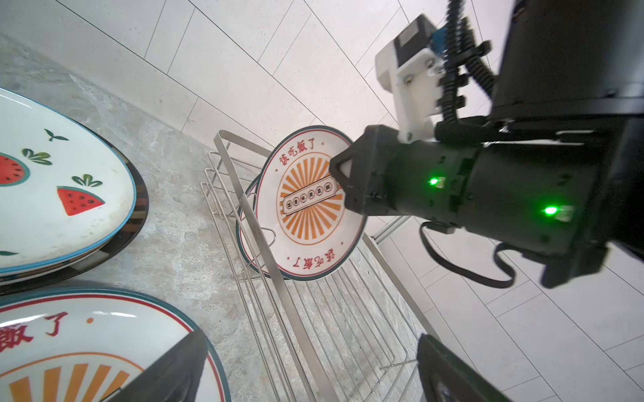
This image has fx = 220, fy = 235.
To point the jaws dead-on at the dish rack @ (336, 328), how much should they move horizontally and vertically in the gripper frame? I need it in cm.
It's 4.9 centimetres to the right and 26.3 centimetres down.
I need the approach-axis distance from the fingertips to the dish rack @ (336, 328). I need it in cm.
Something like 21.2 centimetres.
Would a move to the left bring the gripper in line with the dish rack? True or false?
false
